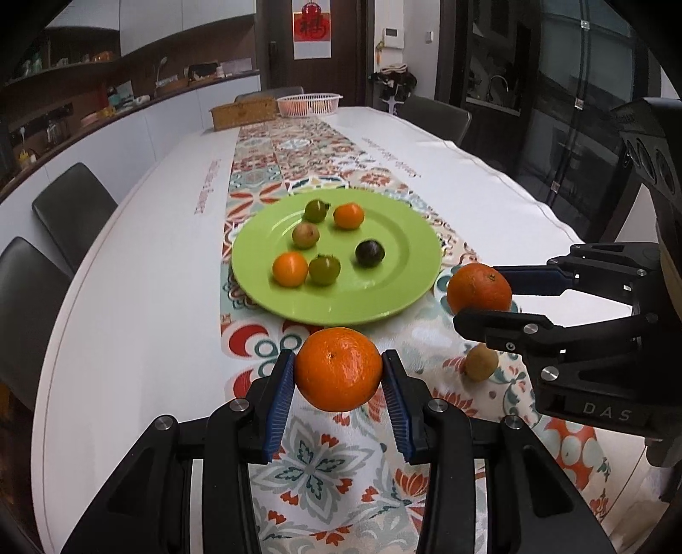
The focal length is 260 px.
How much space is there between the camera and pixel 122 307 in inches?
9.14

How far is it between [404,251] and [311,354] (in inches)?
7.67

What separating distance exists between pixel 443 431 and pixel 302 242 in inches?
9.19

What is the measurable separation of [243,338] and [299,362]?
12.1 centimetres

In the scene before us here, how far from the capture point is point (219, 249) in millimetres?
294

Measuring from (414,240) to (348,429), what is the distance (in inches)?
7.93

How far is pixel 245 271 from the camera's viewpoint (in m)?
0.238

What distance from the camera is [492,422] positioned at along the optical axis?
68 millimetres

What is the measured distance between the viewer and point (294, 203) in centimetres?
32.3

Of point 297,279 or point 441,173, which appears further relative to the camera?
point 441,173

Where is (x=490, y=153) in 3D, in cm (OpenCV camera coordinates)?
(142.3, -127.0, 189.9)

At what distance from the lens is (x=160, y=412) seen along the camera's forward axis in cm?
16.0

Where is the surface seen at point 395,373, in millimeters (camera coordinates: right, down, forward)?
(23, 34, 100)

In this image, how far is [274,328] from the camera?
0.219 meters

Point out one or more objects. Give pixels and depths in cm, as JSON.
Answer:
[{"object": "green plate", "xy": [405, 273], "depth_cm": 24.4}, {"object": "long white table", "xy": [141, 273], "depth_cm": 27.0}, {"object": "wicker box", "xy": [243, 113], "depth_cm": 78.4}, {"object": "pink basket", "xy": [309, 103], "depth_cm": 81.7}]

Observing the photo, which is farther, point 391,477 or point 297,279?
point 297,279

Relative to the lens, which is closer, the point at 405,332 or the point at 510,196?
the point at 405,332

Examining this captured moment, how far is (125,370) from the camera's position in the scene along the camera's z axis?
0.594 feet
